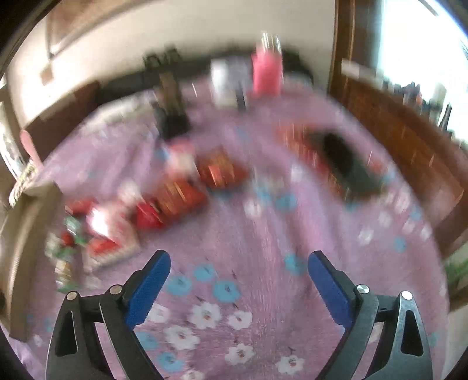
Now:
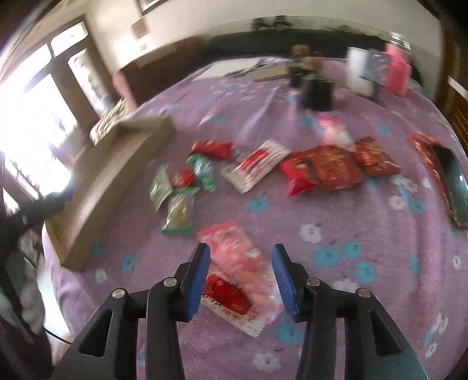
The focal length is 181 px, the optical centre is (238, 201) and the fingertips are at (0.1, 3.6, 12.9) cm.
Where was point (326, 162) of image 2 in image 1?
[168, 194]
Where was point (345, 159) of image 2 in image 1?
[186, 184]
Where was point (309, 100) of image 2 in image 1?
[163, 132]
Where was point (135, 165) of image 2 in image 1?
[36, 234]
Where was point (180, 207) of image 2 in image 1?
[64, 267]
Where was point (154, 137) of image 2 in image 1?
[44, 204]
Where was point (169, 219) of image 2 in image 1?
[61, 279]
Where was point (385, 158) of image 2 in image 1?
[233, 167]
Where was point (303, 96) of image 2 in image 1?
[157, 130]
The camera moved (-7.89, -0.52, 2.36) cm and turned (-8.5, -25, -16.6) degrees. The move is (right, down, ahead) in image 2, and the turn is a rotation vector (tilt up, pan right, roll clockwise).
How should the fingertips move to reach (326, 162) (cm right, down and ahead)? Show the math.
Same point in image 1: (168, 194)
Lens distortion: too large to triangulate
Depth ≈ 17.5 cm
Right of the camera ≈ 9.4 cm
Down from the camera ≈ -4.2 cm
From the fingertips = (right, down, depth) - fingertips = (9.4, -4.2, 17.5) - (0.1, 3.6, 12.9) = (9.3, -7.8, 4.6) cm
Would closing now pinch that exact spot? no
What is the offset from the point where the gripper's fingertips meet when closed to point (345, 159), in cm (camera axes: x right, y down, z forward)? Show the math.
Same point in image 1: (186, 184)
Lens distortion: too large to triangulate
Depth ≈ 17.0 cm
Right of the camera ≈ 11.7 cm
Down from the camera ≈ -4.6 cm
From the fingertips = (right, down, depth) - fingertips = (11.7, -4.6, 17.0) - (0.1, 3.6, 12.9) = (11.6, -8.2, 4.1) cm
Would closing now pinch that exact spot? no
